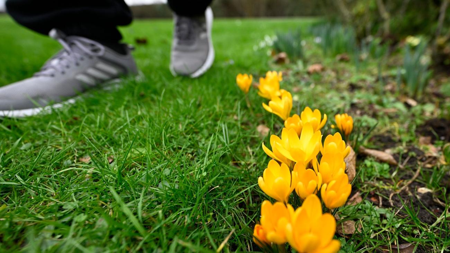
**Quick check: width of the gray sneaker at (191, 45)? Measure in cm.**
I'd estimate 9.2 centimetres.

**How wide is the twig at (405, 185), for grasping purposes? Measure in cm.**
It's about 0.5 centimetres across.

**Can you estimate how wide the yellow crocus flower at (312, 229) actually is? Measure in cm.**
3.9 centimetres, roughly.

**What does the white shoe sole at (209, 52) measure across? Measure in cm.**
10.3 centimetres, roughly.

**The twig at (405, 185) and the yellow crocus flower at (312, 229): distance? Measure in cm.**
About 21.6 centimetres apart.

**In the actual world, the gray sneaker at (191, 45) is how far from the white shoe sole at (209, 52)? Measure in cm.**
About 4.8 centimetres.

